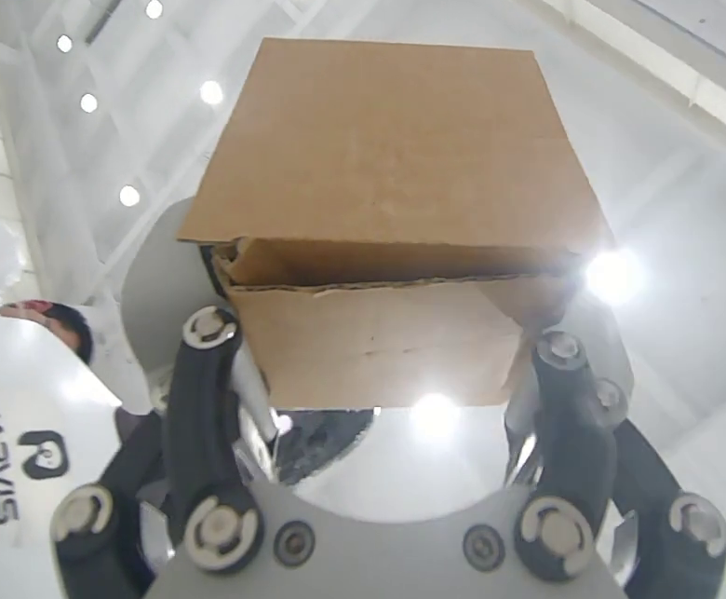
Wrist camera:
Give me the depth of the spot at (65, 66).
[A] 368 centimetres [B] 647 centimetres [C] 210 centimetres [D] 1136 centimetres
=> B
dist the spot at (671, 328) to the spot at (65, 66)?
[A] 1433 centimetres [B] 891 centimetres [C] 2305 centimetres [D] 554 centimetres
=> B
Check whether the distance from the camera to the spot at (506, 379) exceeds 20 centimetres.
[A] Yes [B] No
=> B
